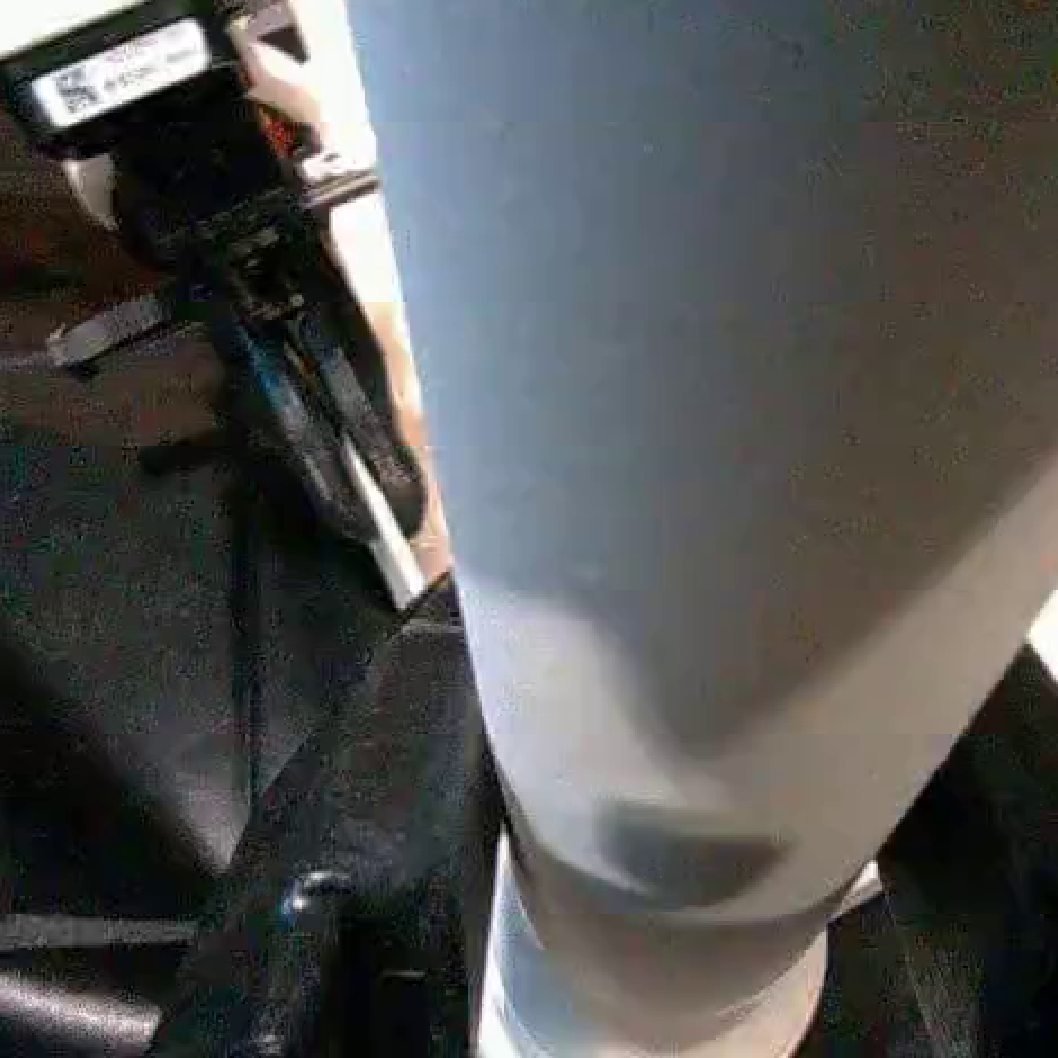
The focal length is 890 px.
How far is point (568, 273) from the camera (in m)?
0.043
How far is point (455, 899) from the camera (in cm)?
6.8
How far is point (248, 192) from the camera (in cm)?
22.1
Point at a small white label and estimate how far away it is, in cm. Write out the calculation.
Position in the image: (154, 61)
Edge pixels: (41, 107), (206, 40)
Size in pixels = sqrt((206 - 41)^2 + (107 - 40)^2) = 178 px
True size ≈ 3.5 cm
Distance from the camera = focal length * true size / size in pixels = 890 * 3.5 / 178 = 17.5 cm
